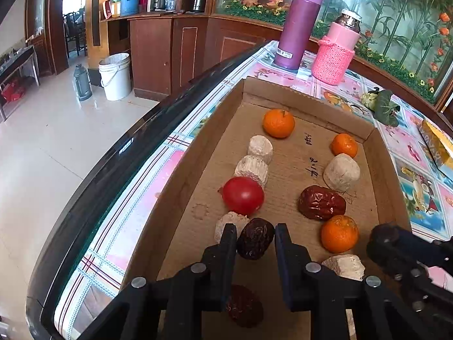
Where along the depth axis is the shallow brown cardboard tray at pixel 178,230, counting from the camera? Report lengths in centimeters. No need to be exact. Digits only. 14
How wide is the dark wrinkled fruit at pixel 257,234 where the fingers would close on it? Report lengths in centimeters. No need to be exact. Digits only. 2
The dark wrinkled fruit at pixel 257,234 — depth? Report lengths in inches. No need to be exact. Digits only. 5
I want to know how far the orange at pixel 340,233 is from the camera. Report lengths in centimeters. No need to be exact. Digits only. 14
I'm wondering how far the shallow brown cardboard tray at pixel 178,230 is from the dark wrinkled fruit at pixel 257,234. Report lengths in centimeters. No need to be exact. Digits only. 6
